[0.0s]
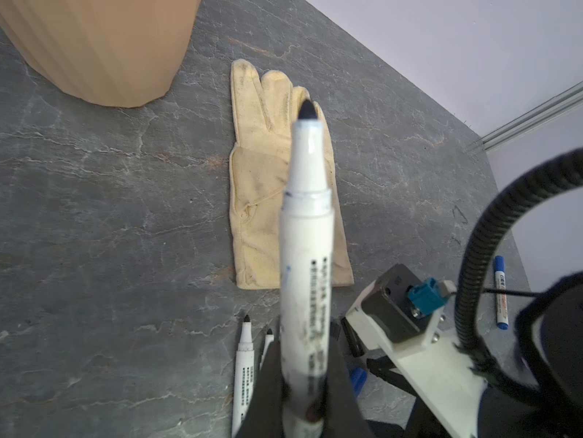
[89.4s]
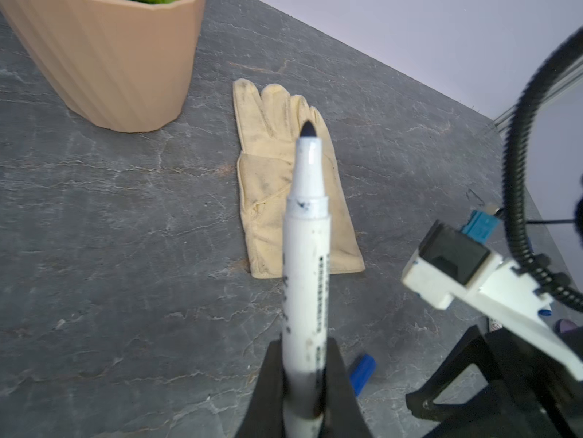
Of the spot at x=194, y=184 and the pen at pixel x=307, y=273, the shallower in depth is the pen at pixel x=307, y=273.
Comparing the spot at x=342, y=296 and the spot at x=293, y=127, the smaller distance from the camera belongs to the spot at x=342, y=296.
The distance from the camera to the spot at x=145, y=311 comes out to 0.191m.
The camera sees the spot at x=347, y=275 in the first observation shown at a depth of 0.267m.
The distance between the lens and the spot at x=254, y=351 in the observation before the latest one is 0.192m.
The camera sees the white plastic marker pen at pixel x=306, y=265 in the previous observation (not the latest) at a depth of 0.058m.
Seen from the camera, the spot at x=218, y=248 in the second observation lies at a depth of 0.231m.
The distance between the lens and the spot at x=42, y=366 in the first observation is 0.145m.
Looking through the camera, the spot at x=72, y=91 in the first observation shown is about 0.185m away.
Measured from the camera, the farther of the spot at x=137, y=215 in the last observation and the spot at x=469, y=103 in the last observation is the spot at x=469, y=103 in the last observation.
